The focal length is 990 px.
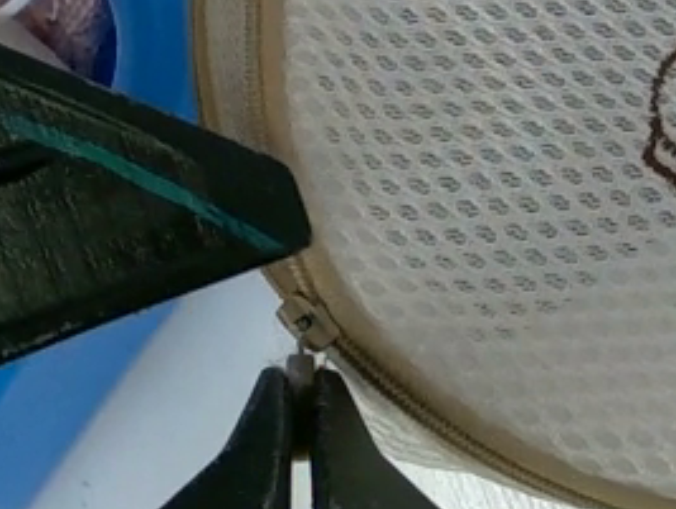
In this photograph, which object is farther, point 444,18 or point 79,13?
point 79,13

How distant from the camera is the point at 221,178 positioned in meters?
0.132

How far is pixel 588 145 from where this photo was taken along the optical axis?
155 mm

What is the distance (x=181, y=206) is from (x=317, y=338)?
2.8 cm

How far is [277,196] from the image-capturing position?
0.135m

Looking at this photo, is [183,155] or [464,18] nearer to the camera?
[183,155]

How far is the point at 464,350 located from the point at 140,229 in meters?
0.051

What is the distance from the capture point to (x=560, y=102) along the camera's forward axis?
15.5cm

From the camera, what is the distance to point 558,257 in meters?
0.152

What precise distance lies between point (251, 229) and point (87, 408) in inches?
10.05

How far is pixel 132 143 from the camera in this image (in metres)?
0.128

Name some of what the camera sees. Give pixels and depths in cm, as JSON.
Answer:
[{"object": "laundry bag", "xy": [649, 148], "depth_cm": 15.6}]

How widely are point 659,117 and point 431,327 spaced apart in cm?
5.0

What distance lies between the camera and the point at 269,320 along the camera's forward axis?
0.350 meters

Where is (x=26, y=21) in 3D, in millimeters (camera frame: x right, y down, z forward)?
(-114, -85, 358)

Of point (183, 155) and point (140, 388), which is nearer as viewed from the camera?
point (183, 155)

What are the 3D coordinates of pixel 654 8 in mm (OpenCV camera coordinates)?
(51, -39, 160)

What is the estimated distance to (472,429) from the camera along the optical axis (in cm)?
14.7
